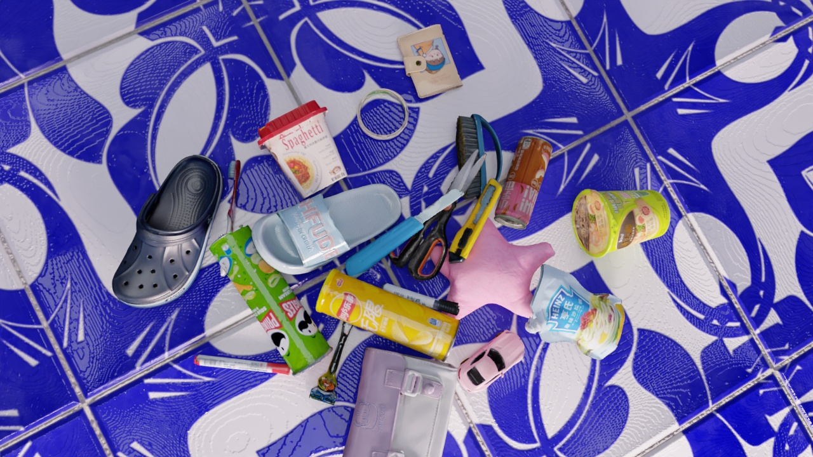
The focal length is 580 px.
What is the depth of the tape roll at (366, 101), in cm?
97.1
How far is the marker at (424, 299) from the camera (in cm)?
91.5
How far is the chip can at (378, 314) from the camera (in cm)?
89.2
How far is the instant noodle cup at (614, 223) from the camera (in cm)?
94.9
